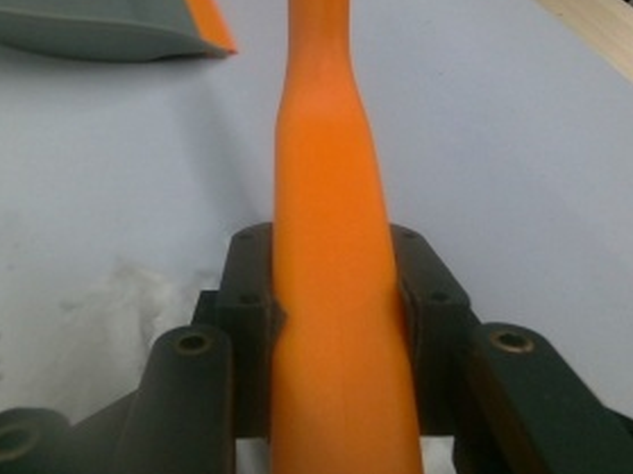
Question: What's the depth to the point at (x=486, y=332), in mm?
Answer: roughly 73 mm

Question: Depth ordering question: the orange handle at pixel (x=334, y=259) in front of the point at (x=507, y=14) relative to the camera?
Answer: yes

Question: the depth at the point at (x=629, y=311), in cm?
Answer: roughly 17.7 cm

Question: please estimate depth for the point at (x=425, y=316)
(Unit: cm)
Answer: roughly 7.8 cm

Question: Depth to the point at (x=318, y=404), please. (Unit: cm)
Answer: roughly 7.4 cm

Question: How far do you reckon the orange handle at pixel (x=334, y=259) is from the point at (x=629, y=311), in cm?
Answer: roughly 13.9 cm

